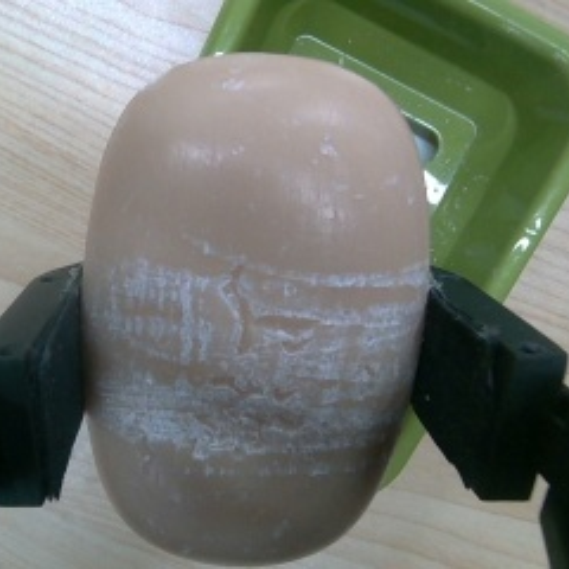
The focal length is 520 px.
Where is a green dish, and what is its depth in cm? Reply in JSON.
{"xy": [489, 79], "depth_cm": 13.5}
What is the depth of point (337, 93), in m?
0.071
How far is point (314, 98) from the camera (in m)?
0.069
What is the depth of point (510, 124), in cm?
14.0
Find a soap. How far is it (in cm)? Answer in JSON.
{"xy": [254, 266], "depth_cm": 6.9}
